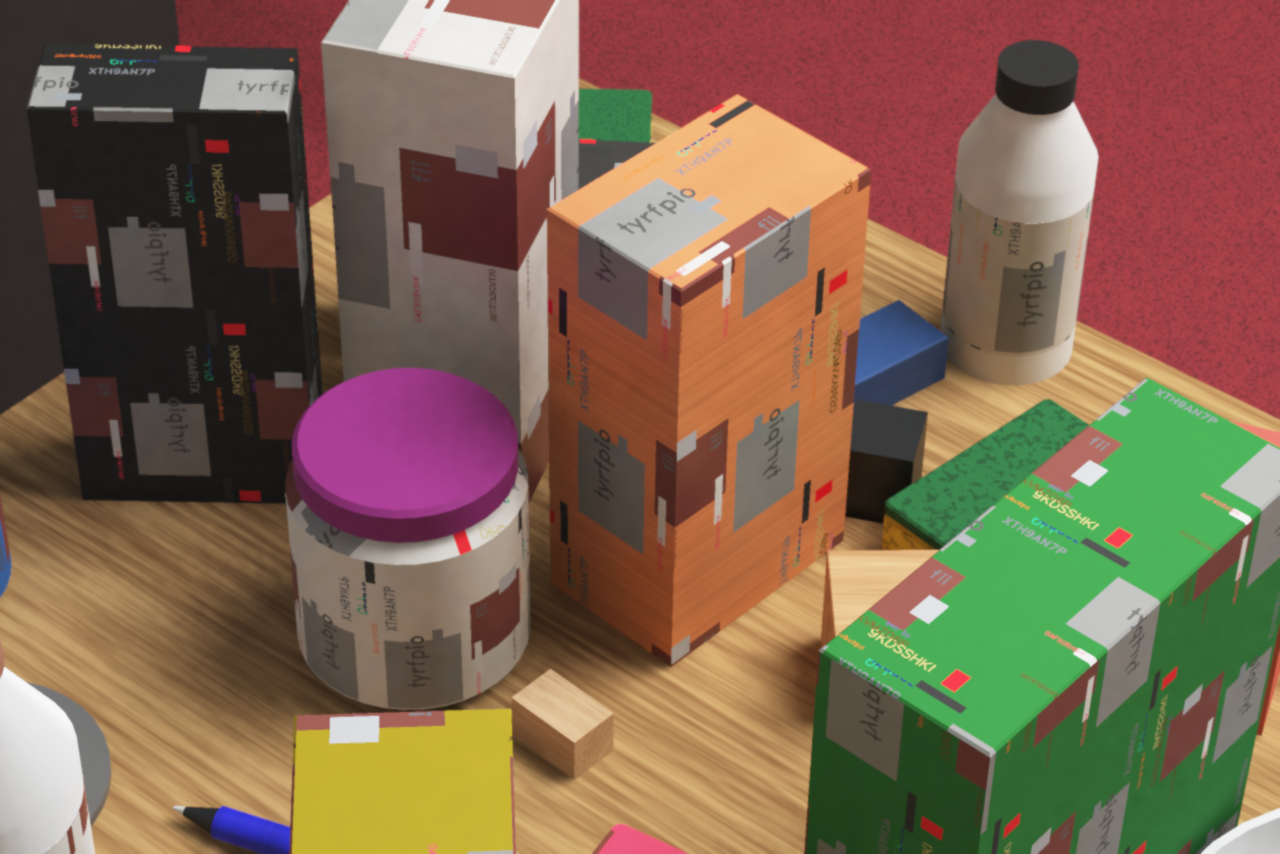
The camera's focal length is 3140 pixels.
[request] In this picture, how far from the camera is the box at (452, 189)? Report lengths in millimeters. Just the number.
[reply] 1080
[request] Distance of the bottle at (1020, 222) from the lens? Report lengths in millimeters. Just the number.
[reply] 1181
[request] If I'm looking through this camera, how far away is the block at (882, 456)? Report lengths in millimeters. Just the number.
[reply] 1152
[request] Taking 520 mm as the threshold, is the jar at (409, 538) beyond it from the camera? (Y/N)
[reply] Y.
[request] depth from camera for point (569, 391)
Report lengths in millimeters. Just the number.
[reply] 1077
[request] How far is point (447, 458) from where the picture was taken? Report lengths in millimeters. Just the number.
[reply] 1055
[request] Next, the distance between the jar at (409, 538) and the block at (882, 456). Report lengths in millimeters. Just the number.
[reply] 201
